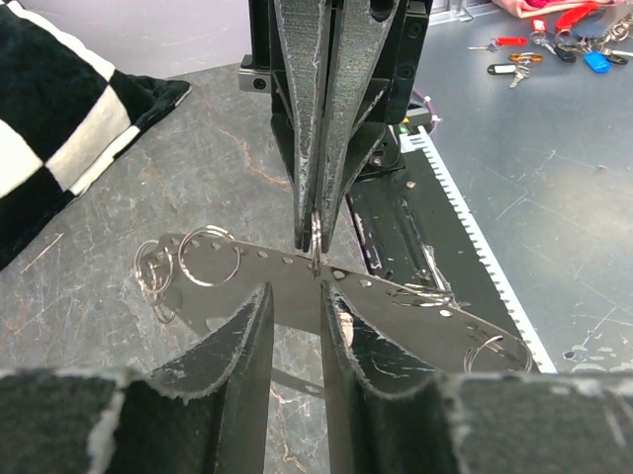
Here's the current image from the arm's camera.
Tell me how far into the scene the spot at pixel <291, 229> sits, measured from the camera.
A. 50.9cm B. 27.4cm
A
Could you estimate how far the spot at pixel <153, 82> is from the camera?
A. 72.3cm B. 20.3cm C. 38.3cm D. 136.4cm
A
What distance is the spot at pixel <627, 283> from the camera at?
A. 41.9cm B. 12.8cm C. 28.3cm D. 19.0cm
A
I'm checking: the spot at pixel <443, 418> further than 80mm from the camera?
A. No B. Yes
A
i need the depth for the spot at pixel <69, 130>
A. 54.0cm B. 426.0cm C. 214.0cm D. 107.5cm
A
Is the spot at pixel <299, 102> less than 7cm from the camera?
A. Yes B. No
B
